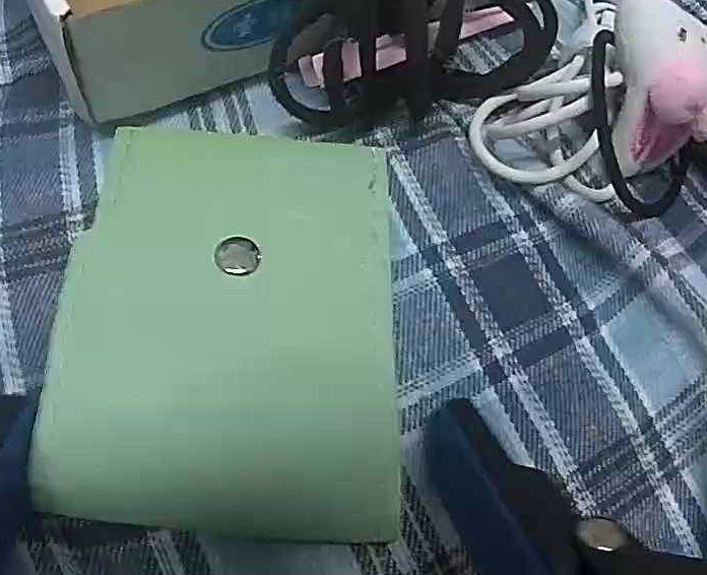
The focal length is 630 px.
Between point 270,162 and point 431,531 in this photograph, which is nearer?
point 431,531

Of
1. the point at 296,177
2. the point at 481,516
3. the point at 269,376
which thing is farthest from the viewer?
the point at 296,177

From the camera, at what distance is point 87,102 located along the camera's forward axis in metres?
0.136

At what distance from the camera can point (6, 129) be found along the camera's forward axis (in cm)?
14.4

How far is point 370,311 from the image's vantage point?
0.131 m

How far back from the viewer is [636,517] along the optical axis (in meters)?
0.127

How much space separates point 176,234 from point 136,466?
0.169ft

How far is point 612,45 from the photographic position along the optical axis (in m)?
0.149

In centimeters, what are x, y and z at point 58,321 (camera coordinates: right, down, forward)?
(-5.9, 0.8, 11.5)

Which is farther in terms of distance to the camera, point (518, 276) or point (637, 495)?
point (518, 276)

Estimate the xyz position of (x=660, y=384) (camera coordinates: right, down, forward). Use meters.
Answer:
(0.077, 0.025, 0.141)

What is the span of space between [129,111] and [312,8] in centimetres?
5.3

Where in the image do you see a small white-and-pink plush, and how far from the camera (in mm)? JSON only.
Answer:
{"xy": [665, 74], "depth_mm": 139}

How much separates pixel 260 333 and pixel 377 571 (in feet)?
0.176

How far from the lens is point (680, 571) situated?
0.074m

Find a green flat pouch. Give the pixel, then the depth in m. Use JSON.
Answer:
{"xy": [229, 328], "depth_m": 0.122}

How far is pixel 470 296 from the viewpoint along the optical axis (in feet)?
0.480

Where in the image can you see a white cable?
[533, 125]

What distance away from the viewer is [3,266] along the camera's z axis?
12.8 cm

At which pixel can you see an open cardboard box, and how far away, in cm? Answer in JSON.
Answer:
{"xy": [127, 34], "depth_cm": 12.4}

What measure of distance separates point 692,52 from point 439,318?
98 millimetres
